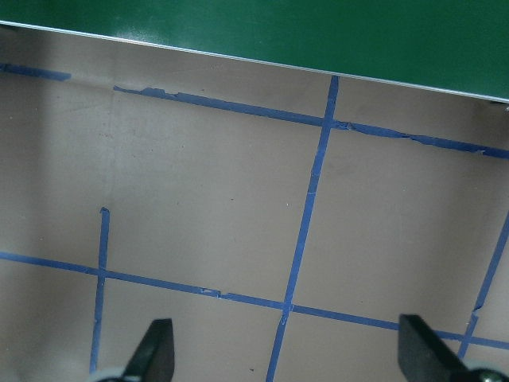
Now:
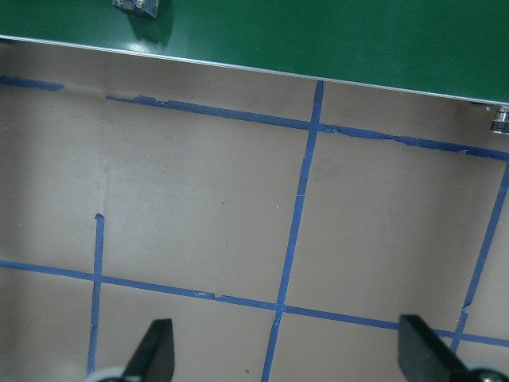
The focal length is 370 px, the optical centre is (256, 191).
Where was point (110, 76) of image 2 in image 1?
[118, 66]
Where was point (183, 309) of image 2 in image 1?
[188, 306]
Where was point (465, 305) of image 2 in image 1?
[476, 308]
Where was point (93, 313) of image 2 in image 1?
[97, 308]
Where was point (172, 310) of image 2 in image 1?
[176, 307]
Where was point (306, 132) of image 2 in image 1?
[319, 128]
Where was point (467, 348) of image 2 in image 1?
[475, 352]
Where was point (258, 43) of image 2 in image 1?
[274, 35]
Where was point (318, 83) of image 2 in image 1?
[333, 78]
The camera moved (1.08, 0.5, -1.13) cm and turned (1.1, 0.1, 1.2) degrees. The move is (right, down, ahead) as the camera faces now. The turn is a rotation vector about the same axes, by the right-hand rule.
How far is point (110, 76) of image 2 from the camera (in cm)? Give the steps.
Match in image 1: (118, 66)
Lens distortion: small
With the camera's turn undone = (118, 66) rotated by (-1.1, -0.1, -1.2) degrees = (116, 77)
Parallax in x = 116 − 110 = 6 px, too small to triangulate
Depth by eye ≈ 43.4 cm
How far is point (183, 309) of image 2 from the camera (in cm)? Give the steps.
Match in image 1: (188, 306)
Lens distortion: small
With the camera's turn undone = (188, 306) rotated by (-1.1, -0.1, -1.2) degrees = (189, 315)
Parallax in x = 189 − 183 = 6 px, too small to triangulate
Depth by eye ≈ 49.6 cm
